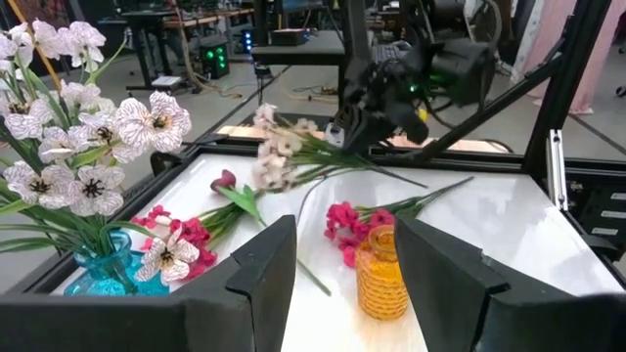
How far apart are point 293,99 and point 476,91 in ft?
10.901

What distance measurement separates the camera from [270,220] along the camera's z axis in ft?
1.726

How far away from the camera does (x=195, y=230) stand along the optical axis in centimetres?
44.4

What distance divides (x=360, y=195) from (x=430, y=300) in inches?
20.28

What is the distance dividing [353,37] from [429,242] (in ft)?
1.897

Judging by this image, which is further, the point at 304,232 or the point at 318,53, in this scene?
the point at 318,53

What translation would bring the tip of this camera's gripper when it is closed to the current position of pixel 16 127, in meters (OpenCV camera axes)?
(-0.178, -0.048, 0.067)

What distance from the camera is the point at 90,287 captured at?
295mm

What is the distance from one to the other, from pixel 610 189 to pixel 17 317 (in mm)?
839

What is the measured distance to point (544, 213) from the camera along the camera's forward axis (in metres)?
0.534

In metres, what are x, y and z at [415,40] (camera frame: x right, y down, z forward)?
(0.139, -0.194, 0.442)

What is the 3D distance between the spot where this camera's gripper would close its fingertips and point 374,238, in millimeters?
241

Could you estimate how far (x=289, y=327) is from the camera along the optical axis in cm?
35.8

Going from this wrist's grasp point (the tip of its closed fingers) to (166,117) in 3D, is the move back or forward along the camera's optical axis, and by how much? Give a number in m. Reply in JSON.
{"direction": "forward", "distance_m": 0.065}

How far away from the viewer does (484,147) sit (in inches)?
29.86

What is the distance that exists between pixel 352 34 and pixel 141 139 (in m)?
0.513

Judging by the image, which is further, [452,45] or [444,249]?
[452,45]

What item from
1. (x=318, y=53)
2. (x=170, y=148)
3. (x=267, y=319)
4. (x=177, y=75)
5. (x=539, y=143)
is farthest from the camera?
(x=177, y=75)

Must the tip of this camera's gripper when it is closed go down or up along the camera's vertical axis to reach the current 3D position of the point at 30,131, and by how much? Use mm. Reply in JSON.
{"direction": "up", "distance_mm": 46}

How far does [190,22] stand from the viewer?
392.0 cm

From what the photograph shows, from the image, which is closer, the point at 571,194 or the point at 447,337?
the point at 447,337

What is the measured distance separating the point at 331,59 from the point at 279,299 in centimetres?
118.6

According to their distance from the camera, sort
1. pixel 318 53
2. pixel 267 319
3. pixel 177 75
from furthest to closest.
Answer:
1. pixel 177 75
2. pixel 318 53
3. pixel 267 319

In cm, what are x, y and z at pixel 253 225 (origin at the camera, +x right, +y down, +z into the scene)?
(-10.1, 7.5, 51.7)

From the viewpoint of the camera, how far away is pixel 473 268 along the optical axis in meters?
0.067

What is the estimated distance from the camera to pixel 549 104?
57.0cm

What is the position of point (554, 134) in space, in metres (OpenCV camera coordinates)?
(0.443, -0.083, 0.583)
